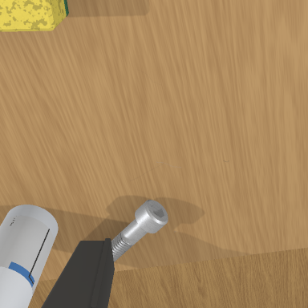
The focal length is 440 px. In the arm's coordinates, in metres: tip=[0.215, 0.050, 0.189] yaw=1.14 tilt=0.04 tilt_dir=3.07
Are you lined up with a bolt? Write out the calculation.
Bolt: at (136, 228)
Spot straight below the gripper: (206, 48)
Offset right in the picture ≈ -0.054 m
Offset up in the picture ≈ -0.145 m
Picture right, in the arm's axes = (cos(yaw), sin(yaw)) = (cos(1.14), sin(1.14)) = (0.418, 0.909)
Picture up, in the arm's axes = (-sin(yaw), cos(yaw)) = (-0.909, 0.418)
Move = offset right × picture right + offset up × picture up = -0.054 × (0.418, 0.909) + (-0.145) × (-0.909, 0.418) = (0.109, -0.110) m
Target = tip + move = (0.215, 0.050) + (0.109, -0.110) = (0.324, -0.060) m
Length of the move = √(0.109² + (-0.110)²) = 0.155 m
Lined up (within 0.02 m)? 0.155 ≥ 0.02, so no
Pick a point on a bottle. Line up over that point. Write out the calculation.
Bottle: at (4, 282)
Spot straight below the gripper: (206, 48)
Offset right in the picture ≈ -0.137 m
Offset up in the picture ≈ -0.139 m
Picture right, in the arm's axes = (cos(yaw), sin(yaw)) = (cos(1.14), sin(1.14)) = (0.418, 0.909)
Picture up, in the arm's axes = (-sin(yaw), cos(yaw)) = (-0.909, 0.418)
Move = offset right × picture right + offset up × picture up = -0.137 × (0.418, 0.909) + (-0.139) × (-0.909, 0.418) = (0.069, -0.183) m
Target = tip + move = (0.215, 0.050) + (0.069, -0.183) = (0.284, -0.133) m
Length of the move = √(0.069² + (-0.183)²) = 0.196 m
Lined up before the move (within 0.02 m)? 0.196 ≥ 0.02, so no
